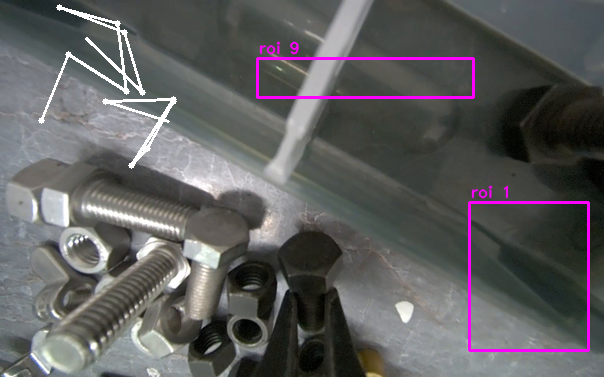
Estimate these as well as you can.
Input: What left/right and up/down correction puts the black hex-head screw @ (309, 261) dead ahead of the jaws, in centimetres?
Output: 0.1 centimetres to the right, then 2.0 centimetres up
